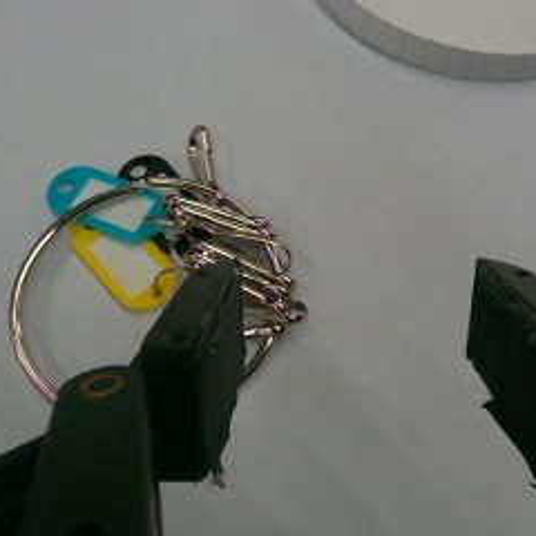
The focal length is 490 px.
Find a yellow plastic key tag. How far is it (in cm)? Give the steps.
Pixel: (135, 271)
Edge pixels: (101, 281), (139, 243)
Apparent size = √((139 − 101)² + (281 − 243)²) = 54 px
Physical size ≈ 1.8 cm
Depth = focal length × physical size / apparent size = 490 × 1.8 / 54 = 16.3 cm
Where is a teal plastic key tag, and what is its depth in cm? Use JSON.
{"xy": [121, 219], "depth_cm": 17.4}
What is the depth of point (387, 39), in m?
0.213
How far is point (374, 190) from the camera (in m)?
0.191
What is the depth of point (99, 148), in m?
0.192
